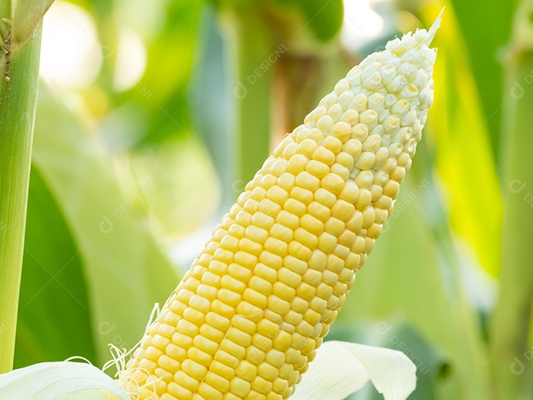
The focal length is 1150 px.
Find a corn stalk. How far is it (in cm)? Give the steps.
Pixel: (11, 178)
Opposite edges: (1, 370), (18, 34)
Apparent size = √((18 - 1)² + (370 - 34)²) = 336 px
Actual size ≈ 9.8 cm
Distance = focal length × actual size / apparent size = 1150 × 9.8 / 336 = 33.5 cm
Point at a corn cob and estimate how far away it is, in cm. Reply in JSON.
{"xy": [277, 274], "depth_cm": 36.1}
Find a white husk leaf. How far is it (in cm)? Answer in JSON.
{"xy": [349, 379], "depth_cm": 42.3}
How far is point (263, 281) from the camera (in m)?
0.36
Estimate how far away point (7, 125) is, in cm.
33.4
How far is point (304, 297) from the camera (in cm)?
36.0
